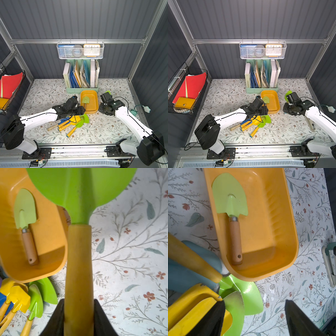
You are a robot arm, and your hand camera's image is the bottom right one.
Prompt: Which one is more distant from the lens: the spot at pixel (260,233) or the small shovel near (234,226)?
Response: the spot at pixel (260,233)

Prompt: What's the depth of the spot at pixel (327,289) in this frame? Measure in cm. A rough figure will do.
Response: 35 centimeters

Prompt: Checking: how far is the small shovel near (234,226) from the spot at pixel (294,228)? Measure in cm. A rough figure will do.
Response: 13 centimeters

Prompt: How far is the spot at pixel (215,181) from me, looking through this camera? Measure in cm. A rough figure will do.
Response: 19 centimeters

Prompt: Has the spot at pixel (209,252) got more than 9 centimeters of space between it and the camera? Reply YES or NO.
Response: YES

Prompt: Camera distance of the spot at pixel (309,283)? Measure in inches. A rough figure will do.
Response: 12 inches

